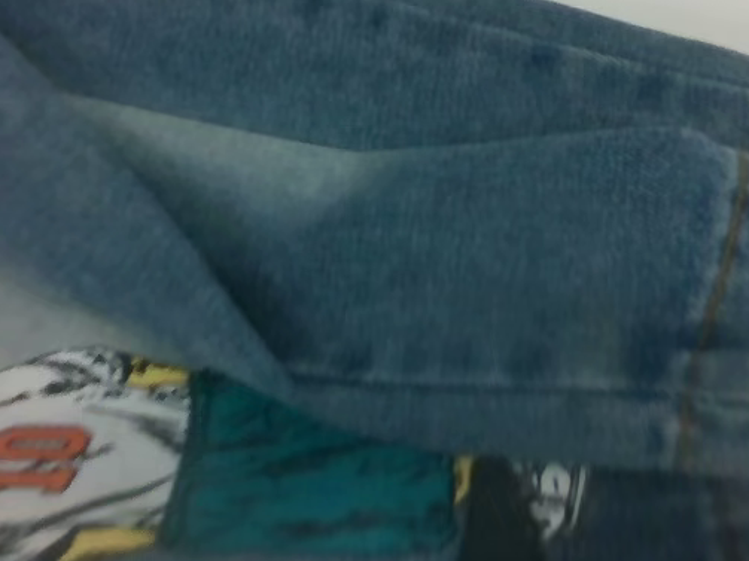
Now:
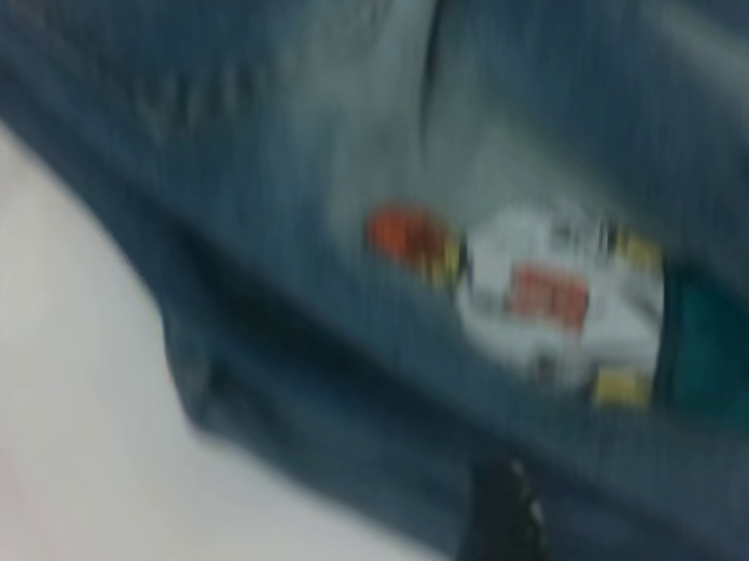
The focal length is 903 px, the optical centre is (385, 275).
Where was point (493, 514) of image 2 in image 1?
on the gripper
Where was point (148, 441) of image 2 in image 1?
out of view
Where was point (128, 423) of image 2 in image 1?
out of view
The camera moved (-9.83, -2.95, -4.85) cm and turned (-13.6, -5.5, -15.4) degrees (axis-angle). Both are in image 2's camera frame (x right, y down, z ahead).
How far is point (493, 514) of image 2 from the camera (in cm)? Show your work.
Same point in image 1: it moves with the camera, so can't triangulate
Depth: about 10.6 cm
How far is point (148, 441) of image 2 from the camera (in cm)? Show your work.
Same point in image 1: out of view, so can't triangulate
Depth: about 27.9 cm
